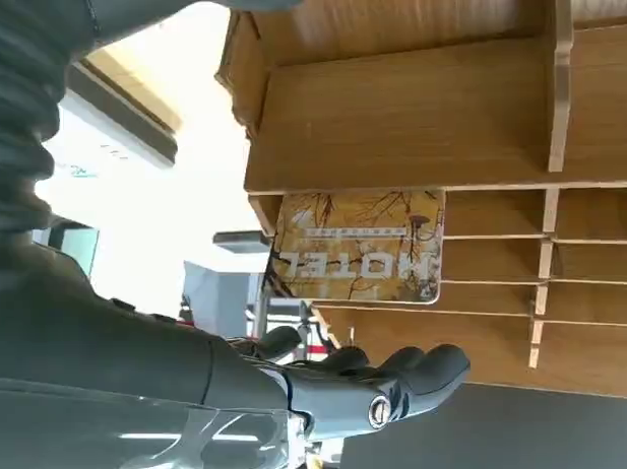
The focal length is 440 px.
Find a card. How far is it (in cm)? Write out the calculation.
Position in the image: (361, 247)
Edges: (273, 246), (441, 246)
Size in the image = 441 - 273 = 168 px
Real size ~ 5.2 cm
Distance = focal length * real size / size in the image = 440 * 5.2 / 168 = 13.6 cm
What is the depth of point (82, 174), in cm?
29.3
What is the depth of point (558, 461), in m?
0.289
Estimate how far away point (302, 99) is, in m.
0.156
